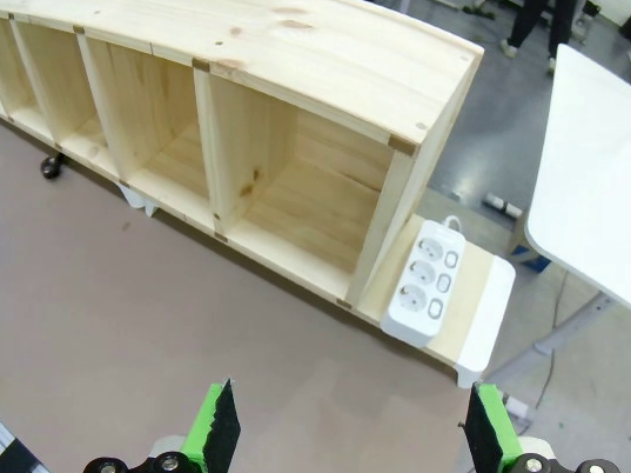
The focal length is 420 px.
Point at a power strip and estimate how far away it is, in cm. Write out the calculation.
Pixel: (424, 280)
Opposite edges: (400, 273), (449, 294)
Size in the image = sqrt((449 - 400)**2 + (294 - 273)**2) = 53 px
Actual size ~ 6.9 cm
Distance = focal length * actual size / size in the image = 420 * 6.9 / 53 = 54.7 cm
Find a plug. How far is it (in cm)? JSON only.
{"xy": [48, 166], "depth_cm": 63.4}
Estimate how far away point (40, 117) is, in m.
0.636
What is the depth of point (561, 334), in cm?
103.0
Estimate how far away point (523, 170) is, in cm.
227.6
